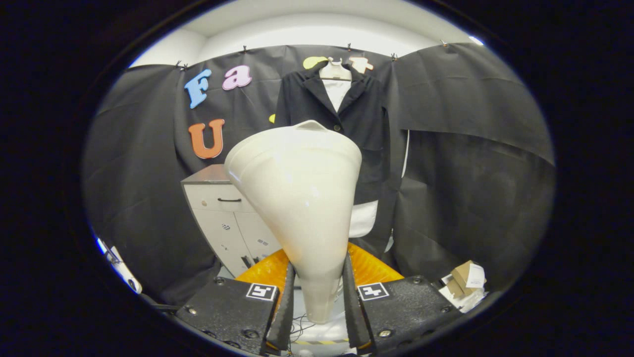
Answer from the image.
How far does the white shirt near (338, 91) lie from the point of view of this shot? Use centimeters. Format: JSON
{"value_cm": 51.1}
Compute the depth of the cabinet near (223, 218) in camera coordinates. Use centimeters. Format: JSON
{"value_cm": 58.4}
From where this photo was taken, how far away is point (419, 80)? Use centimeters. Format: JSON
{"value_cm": 66.2}
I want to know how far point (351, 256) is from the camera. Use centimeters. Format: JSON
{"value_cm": 11.4}
